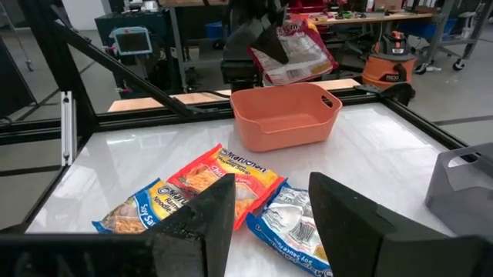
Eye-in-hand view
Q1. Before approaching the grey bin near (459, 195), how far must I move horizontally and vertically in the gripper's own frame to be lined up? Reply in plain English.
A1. Aligning the claw with the grey bin near (459, 195) in the gripper's own frame takes 250 mm to the right and 117 mm down.

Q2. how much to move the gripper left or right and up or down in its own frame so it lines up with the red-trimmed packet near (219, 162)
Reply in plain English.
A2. To line the gripper up with the red-trimmed packet near (219, 162) in its own frame, it should move 56 mm to the left and 121 mm down.

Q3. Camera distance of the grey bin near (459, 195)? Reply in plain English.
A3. In camera coordinates, the grey bin near (459, 195) has a depth of 305 mm.

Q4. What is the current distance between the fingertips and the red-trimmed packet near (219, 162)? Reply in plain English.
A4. The red-trimmed packet near (219, 162) sits 299 mm from the gripper's fingertips.

